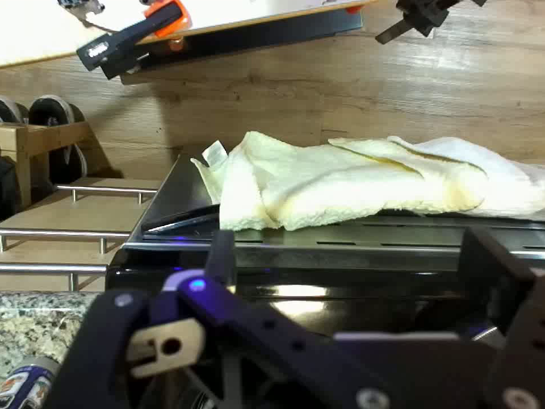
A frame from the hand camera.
What's the depth to the surface at (243, 78)?
Options: 97 inches | 198 inches | 47 inches
=> 47 inches
Depth estimate for the surface at (447, 213), please.
Options: 38 inches | 9 inches | 4 inches | 18 inches
=> 18 inches
I want to know how far the surface at (57, 354) is from the camera.
Options: 125 inches | 15 inches | 62 inches | 31 inches
=> 15 inches
closer to camera: the surface at (381, 222) or the surface at (210, 70)?
Options: the surface at (381, 222) | the surface at (210, 70)
=> the surface at (381, 222)
How far away does the surface at (141, 119) sit from the point where this was shot?
Options: 47 inches | 85 inches
=> 47 inches
